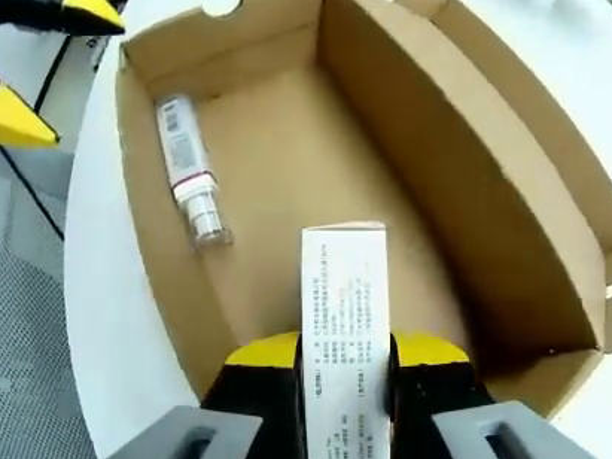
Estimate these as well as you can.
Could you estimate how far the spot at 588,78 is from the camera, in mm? 259 millimeters.
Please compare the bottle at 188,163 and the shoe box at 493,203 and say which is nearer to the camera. The shoe box.
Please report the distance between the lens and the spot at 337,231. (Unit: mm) 102 millimeters.
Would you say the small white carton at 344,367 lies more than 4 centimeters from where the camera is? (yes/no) Yes.
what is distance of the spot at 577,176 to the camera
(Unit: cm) 18.7 centimeters.
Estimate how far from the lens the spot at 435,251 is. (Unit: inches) 7.8 inches.
